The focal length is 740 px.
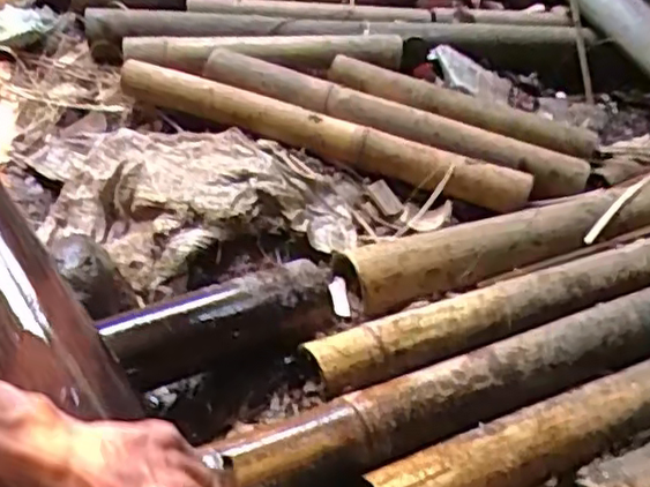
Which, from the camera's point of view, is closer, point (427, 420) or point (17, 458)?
point (17, 458)

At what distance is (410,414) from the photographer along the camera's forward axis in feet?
2.161

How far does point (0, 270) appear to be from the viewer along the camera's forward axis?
0.583 metres

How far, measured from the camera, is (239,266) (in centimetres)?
81.7

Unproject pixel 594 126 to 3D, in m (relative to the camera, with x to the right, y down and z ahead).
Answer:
(0.386, -0.168, 1.068)

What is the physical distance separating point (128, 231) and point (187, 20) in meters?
0.412

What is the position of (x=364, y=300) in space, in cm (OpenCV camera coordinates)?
(4.2, 6.1, 78.4)

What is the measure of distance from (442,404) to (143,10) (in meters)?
0.781

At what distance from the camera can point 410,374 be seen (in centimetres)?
69.8

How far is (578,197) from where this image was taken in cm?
93.0

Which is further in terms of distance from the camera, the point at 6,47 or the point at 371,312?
the point at 6,47

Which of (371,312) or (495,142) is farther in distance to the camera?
(495,142)

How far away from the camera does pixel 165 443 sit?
1.478 feet

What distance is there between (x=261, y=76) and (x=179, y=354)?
0.469 metres

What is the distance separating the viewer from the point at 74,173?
93.9 cm

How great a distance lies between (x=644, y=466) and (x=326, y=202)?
0.437 metres

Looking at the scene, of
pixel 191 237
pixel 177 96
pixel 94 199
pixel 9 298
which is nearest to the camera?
pixel 9 298

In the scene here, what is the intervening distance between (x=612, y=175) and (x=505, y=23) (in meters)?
0.355

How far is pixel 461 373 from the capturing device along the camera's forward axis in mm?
690

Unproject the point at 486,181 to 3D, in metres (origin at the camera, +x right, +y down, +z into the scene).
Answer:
(0.202, -0.077, 0.927)

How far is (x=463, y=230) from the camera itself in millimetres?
836

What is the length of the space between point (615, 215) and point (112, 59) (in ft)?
2.417

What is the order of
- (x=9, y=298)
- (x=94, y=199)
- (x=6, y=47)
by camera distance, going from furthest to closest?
(x=6, y=47), (x=94, y=199), (x=9, y=298)
